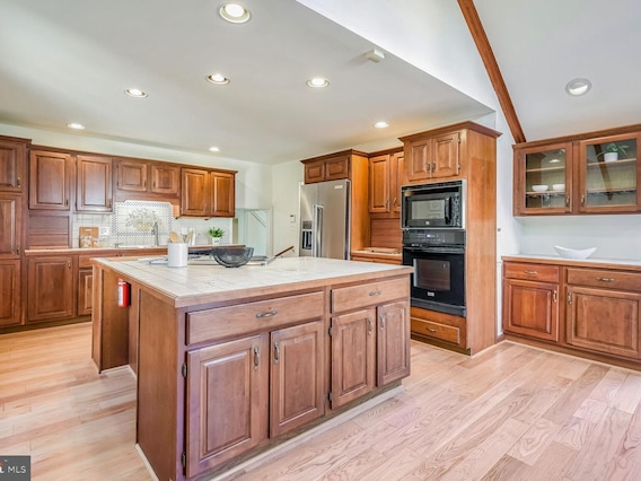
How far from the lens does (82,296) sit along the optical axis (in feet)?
13.8

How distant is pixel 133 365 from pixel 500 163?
152 inches

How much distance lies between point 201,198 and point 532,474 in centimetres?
506

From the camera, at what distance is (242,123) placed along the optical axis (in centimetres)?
404

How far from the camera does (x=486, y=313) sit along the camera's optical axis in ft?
11.5

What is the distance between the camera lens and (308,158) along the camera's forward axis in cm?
536

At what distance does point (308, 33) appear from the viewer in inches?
83.9

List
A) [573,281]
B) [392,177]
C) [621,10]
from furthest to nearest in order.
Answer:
[392,177] > [573,281] > [621,10]

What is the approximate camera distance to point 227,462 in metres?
1.63

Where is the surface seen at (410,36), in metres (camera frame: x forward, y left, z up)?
(2.51, -0.63, 1.44)

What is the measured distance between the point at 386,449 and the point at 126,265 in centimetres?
194

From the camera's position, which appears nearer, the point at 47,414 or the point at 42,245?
the point at 47,414

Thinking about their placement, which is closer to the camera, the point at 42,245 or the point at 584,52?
the point at 584,52

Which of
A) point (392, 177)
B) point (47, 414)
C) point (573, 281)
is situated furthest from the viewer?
point (392, 177)

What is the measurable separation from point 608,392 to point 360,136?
347 cm

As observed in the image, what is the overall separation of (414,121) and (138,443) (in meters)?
3.71

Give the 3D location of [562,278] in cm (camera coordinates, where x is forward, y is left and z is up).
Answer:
(331, -223, -35)

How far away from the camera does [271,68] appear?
8.58ft

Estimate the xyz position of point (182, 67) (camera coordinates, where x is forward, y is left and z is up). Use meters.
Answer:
(2.61, 1.03, 1.29)

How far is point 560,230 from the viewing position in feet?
12.5

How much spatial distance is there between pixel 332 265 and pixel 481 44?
2448 mm

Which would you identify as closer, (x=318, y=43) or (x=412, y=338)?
(x=318, y=43)

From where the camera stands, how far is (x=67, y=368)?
288 cm
